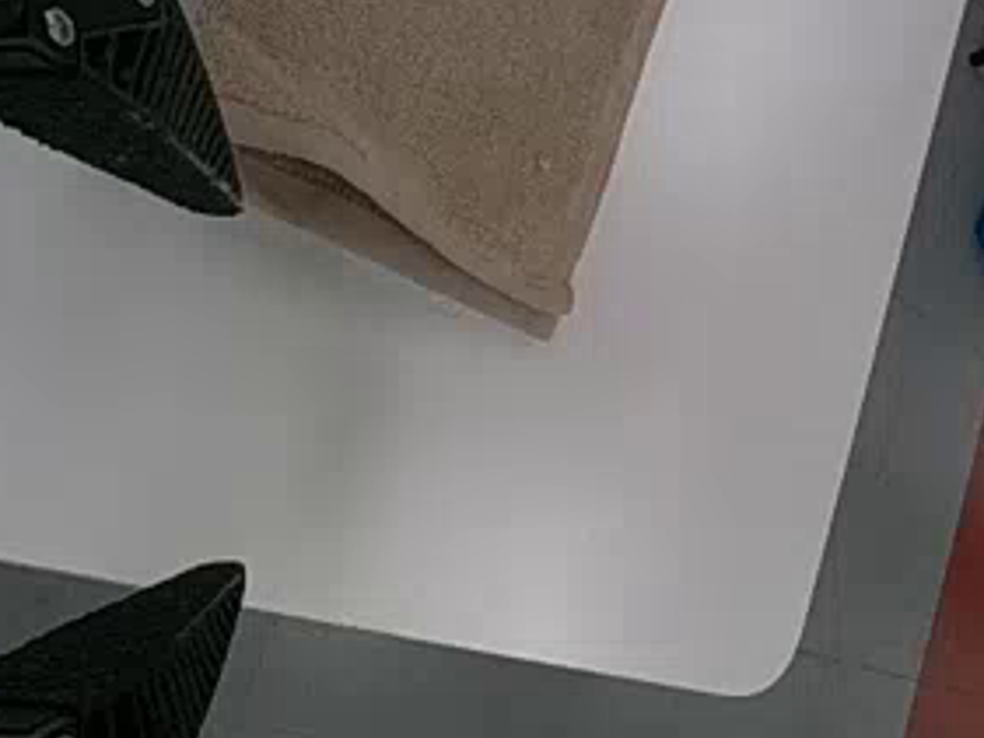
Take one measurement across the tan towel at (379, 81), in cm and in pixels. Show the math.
Real size ≈ 16.4 cm
Endpoints: (201, 26), (616, 155)
Size in the image = √((616 − 201)² + (155 − 26)²) = 435 px
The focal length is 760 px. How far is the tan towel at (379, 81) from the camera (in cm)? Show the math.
Depth = focal length × real size / size in the image = 760 × 16.4 / 435 = 28.7 cm
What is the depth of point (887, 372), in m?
1.731
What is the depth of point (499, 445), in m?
0.320
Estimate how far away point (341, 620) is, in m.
0.290
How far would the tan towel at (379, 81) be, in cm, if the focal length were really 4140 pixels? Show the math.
Depth = focal length × real size / size in the image = 4140 × 16.4 / 435 = 156.1 cm
